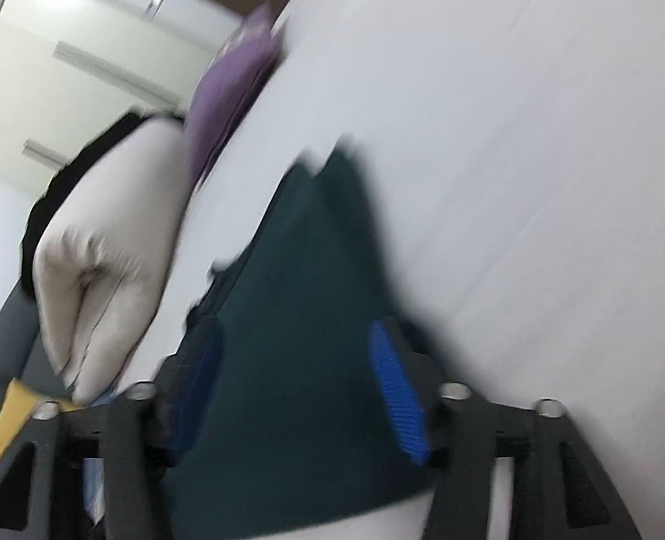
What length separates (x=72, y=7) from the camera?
1.212 m

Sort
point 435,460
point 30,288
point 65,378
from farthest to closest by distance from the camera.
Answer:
point 65,378 → point 30,288 → point 435,460

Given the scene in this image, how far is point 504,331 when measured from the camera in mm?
108

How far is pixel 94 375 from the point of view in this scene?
777mm

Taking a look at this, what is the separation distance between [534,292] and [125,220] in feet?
2.316

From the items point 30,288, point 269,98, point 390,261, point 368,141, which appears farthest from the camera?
point 30,288

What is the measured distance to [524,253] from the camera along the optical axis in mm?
110

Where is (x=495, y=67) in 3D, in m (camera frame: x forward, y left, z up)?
(0.140, -0.088, 0.101)

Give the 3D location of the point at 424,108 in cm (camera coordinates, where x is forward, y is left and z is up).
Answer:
(18.1, -5.6, 9.3)

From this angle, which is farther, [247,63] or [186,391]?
[247,63]

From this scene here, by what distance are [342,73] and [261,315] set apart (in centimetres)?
24.7

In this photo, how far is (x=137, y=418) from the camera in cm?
5.9

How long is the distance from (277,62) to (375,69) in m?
0.489

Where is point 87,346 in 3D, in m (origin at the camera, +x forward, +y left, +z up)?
(0.749, 0.660, -0.226)

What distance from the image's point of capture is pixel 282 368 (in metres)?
0.188

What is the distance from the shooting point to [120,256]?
558 millimetres

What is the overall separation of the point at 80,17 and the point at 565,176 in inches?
102.01

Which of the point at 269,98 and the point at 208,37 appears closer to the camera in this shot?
the point at 269,98

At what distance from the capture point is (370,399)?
0.468 ft

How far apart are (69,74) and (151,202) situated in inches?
76.03

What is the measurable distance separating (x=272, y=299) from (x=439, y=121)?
0.150m

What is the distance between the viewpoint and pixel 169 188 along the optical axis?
0.786 m

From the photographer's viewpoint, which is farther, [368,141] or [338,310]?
[368,141]
